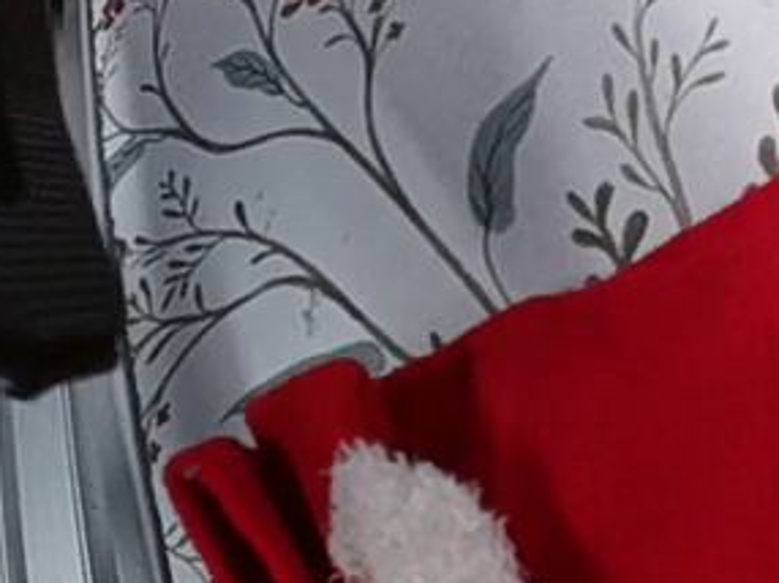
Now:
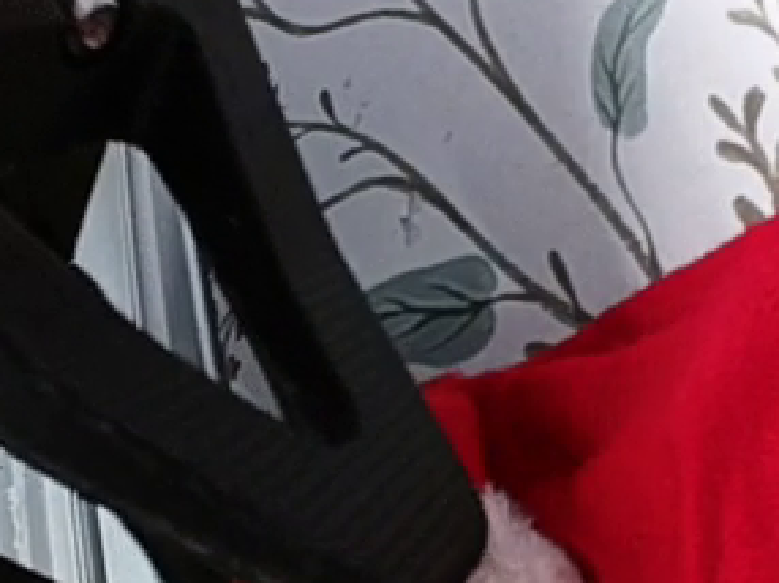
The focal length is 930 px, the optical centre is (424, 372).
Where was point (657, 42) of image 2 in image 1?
[524, 148]
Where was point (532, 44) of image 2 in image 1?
[418, 155]
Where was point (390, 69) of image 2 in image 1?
[296, 181]
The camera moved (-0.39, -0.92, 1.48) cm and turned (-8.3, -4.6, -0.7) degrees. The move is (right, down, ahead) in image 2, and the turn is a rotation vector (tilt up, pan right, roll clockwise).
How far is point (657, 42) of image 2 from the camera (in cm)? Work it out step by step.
Match in image 1: (524, 148)
Lens distortion: too large to triangulate
Estimated depth ~ 10.8 cm
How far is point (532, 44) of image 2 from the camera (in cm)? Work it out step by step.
Match in image 1: (418, 155)
Lens distortion: too large to triangulate
Estimated depth ~ 12.1 cm
